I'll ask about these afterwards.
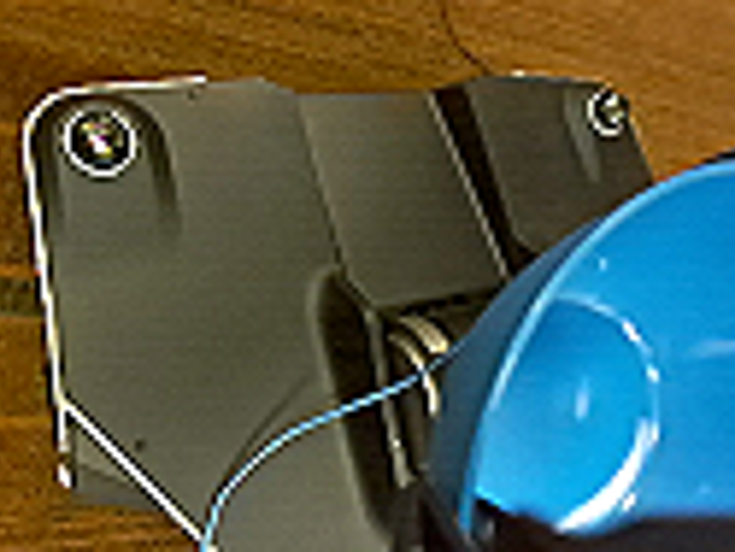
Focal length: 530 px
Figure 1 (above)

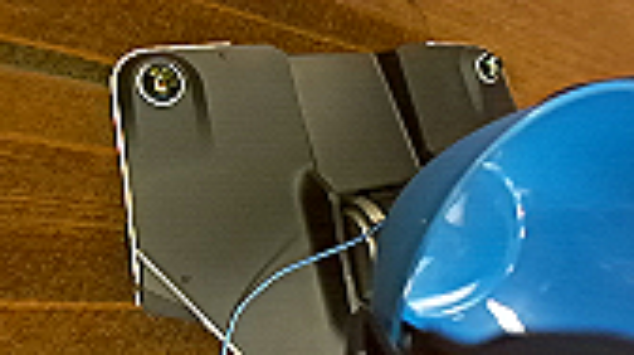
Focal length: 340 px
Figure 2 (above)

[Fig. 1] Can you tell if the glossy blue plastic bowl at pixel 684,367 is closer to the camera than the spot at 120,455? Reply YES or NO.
YES.
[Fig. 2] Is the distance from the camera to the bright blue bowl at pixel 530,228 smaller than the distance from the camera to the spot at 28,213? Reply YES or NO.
YES.
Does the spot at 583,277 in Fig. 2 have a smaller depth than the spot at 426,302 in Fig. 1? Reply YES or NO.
YES.
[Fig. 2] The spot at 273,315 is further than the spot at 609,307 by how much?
24 cm.
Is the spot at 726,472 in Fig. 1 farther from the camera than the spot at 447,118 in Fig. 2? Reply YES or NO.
NO.
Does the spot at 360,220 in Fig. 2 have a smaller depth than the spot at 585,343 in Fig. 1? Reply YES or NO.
NO.
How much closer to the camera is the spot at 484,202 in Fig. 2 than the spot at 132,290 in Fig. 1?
23 cm.
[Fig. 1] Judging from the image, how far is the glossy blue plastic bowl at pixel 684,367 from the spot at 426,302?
32 cm.
